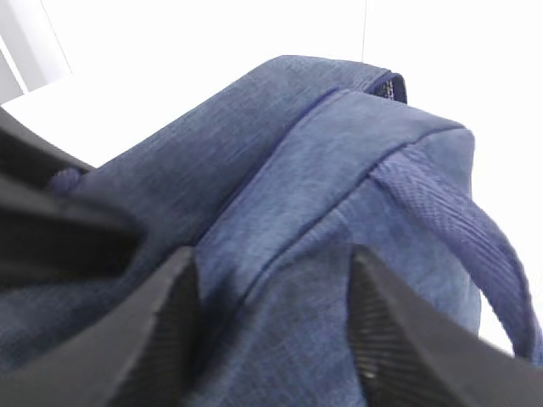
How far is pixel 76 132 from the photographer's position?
1.671 ft

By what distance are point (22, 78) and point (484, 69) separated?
0.623 m

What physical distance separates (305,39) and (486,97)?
0.771ft

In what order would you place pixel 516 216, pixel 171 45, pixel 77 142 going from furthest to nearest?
pixel 171 45 → pixel 77 142 → pixel 516 216

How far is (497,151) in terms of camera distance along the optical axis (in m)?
0.430

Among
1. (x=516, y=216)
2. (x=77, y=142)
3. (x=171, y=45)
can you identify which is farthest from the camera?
(x=171, y=45)

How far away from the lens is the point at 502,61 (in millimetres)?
403

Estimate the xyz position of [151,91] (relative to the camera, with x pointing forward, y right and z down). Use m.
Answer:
(0.566, -0.165, -0.132)

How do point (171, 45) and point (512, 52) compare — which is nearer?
point (512, 52)

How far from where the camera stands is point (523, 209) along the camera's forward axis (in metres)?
0.371

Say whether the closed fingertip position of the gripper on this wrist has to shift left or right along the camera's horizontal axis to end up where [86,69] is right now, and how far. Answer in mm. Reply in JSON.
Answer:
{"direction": "left", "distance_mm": 277}

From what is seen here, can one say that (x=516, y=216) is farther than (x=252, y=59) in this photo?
No

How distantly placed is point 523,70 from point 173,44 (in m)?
0.492

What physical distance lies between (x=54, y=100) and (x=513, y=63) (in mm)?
551

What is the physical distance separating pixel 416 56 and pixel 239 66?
247mm

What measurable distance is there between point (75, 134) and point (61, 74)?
0.179 meters

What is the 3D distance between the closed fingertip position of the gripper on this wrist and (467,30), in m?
0.389

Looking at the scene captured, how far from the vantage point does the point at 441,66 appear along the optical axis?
44.7cm

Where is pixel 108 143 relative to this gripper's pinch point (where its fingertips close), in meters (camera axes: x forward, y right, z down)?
(0.367, -0.192, -0.078)

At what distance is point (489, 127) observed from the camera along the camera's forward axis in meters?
0.450

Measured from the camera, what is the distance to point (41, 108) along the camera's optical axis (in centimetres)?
55.6

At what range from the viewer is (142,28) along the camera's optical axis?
0.721m

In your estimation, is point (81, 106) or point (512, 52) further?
point (81, 106)

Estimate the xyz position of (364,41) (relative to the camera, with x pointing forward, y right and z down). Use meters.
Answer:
(0.495, 0.107, -0.173)

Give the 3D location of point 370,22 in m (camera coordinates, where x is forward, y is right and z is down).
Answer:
(0.475, 0.109, -0.188)

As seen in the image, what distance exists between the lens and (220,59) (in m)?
0.615
